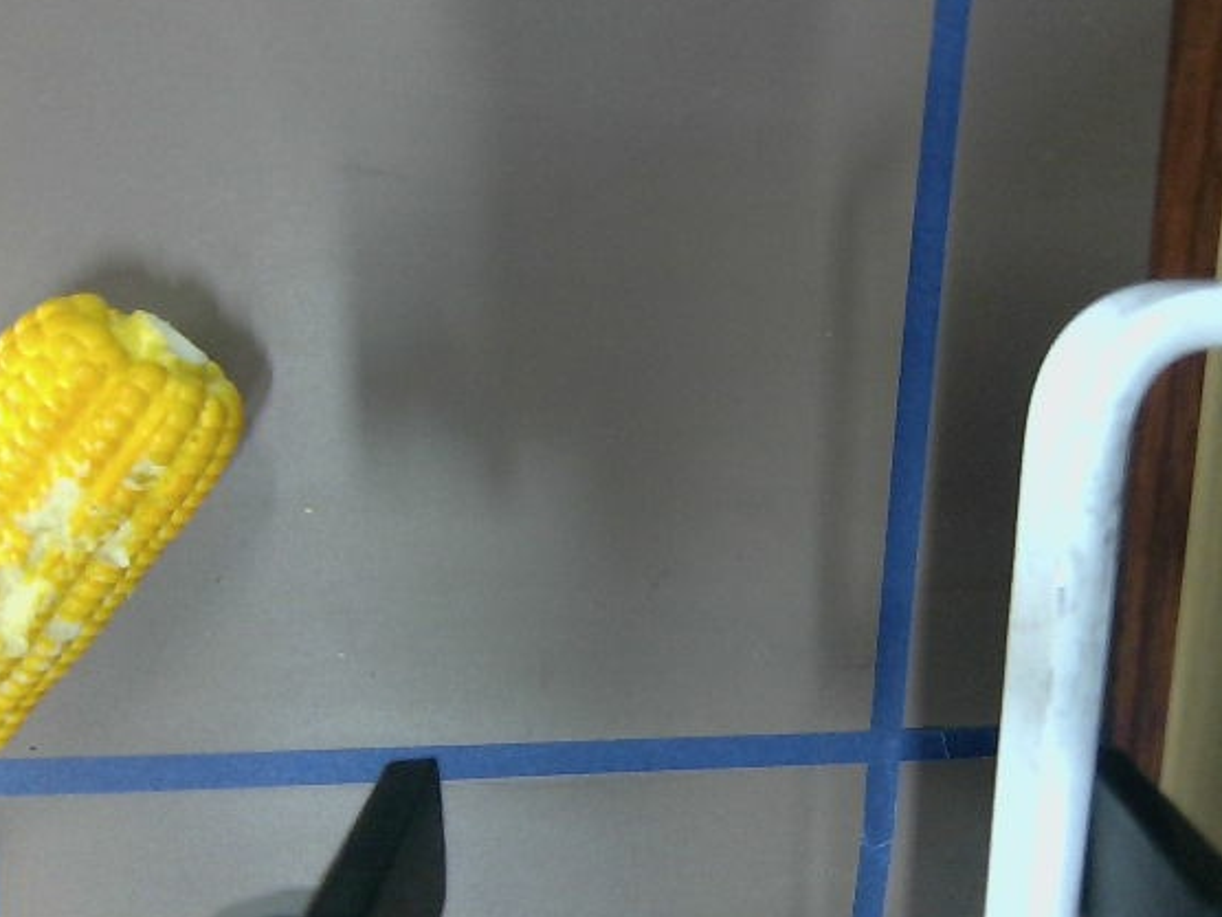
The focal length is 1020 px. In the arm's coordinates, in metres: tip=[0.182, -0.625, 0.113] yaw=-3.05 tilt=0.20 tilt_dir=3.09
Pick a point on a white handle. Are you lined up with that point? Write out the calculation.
White handle: at (1102, 363)
Going straight down, the gripper lands at: (630, 565)
Offset right in the picture ≈ 0.039 m
Offset up in the picture ≈ 0.067 m
Picture right, in the arm's axes = (cos(yaw), sin(yaw)) = (cos(-3.05), sin(-3.05)) = (-0.996, -0.091)
Picture up, in the arm's axes = (-sin(yaw), cos(yaw)) = (0.091, -0.996)
Move = offset right * picture right + offset up * picture up = 0.039 * (-0.996, -0.091) + 0.067 * (0.091, -0.996) = (-0.033, -0.070) m
Target = tip + move = (0.182, -0.625) + (-0.033, -0.070) = (0.149, -0.695) m
Length of the move = sqrt((-0.033)^2 + (-0.070)^2) = 0.077 m
Lined up (within 0.02 m)? 0.077 >= 0.02, so no
